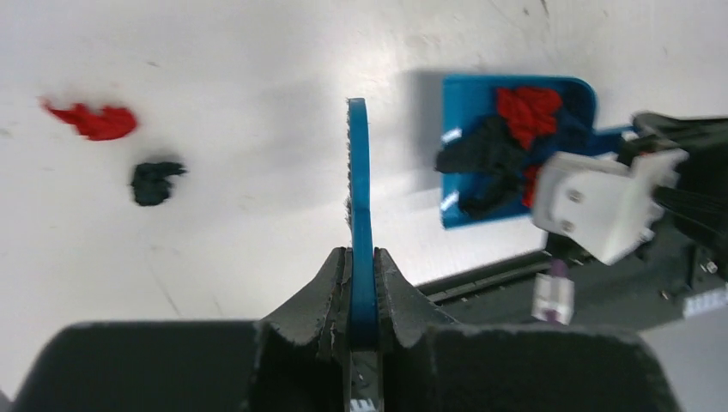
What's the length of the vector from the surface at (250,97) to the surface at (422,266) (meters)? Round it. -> 0.23 meters
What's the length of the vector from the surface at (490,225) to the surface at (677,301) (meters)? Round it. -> 0.29 meters
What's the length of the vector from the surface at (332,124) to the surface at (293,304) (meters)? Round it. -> 0.25 meters
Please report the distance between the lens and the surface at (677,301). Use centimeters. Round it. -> 47 centimeters
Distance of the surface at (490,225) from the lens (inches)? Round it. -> 15 inches
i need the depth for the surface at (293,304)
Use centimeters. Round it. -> 9 centimeters
